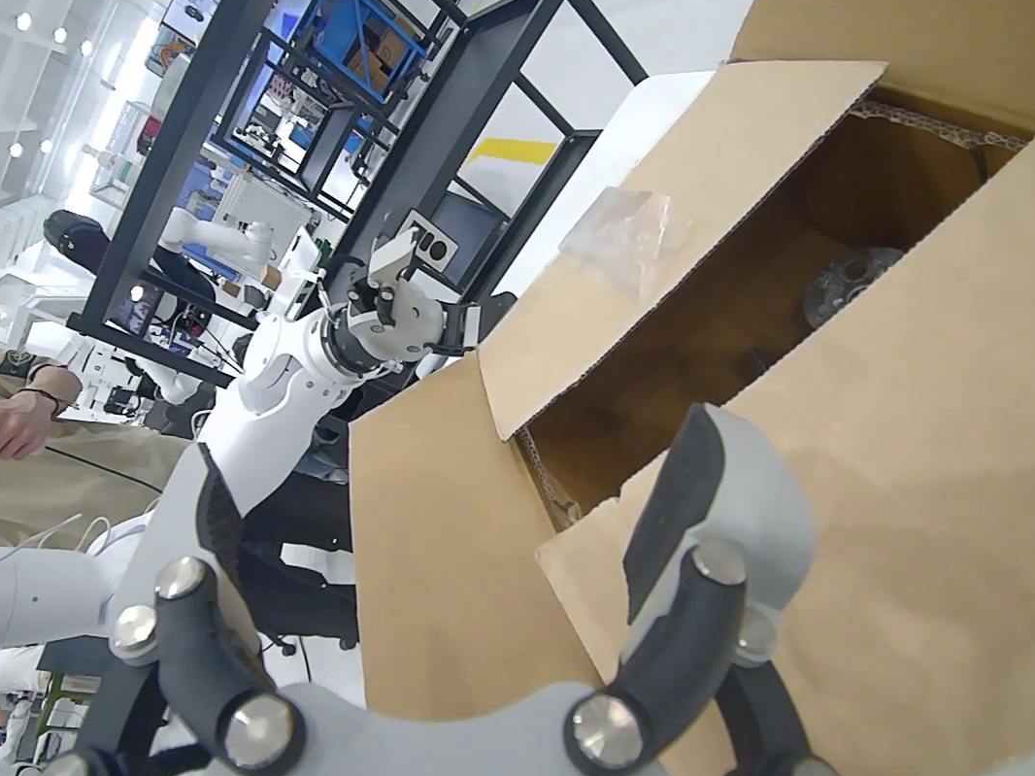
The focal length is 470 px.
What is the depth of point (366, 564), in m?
0.270
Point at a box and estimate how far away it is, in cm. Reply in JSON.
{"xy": [460, 603], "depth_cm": 23.2}
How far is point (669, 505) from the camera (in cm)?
9.1
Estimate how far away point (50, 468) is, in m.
0.715
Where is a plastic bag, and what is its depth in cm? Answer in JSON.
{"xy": [624, 232], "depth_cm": 26.0}
